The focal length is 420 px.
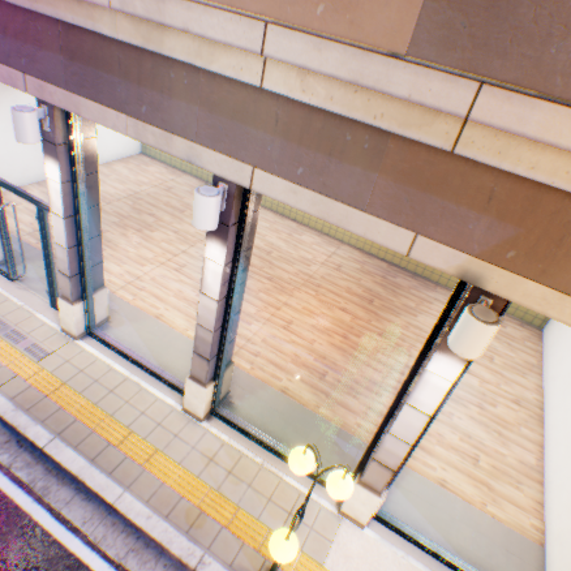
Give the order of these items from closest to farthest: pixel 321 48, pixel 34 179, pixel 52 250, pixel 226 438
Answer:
pixel 321 48, pixel 226 438, pixel 52 250, pixel 34 179

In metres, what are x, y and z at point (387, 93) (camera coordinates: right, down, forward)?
(0.78, -1.48, 3.16)

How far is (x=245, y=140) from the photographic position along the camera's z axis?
13.6 ft

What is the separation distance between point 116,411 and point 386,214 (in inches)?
212

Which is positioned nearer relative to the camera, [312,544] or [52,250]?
[312,544]

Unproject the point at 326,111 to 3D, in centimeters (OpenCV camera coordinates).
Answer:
(36, -155, 365)

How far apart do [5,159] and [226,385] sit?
8865mm

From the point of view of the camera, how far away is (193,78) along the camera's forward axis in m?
4.11

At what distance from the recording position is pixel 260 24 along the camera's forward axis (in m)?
3.36

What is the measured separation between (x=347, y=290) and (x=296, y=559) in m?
6.43

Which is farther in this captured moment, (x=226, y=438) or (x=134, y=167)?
(x=134, y=167)

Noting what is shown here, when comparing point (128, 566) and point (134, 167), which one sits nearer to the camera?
point (128, 566)

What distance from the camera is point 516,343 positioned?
10504mm

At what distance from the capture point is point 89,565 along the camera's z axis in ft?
17.3

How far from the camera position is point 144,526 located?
18.2ft

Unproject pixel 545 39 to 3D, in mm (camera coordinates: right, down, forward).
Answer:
(1637, -1554, 2596)

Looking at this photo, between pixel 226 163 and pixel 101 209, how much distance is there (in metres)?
8.45

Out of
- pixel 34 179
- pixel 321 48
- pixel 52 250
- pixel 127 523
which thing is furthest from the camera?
pixel 34 179

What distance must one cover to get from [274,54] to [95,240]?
493 cm

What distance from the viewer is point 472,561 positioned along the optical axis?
6.12 meters

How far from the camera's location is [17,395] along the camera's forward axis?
6607 millimetres

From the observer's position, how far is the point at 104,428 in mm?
6481

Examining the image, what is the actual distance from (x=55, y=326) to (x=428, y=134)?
742 centimetres
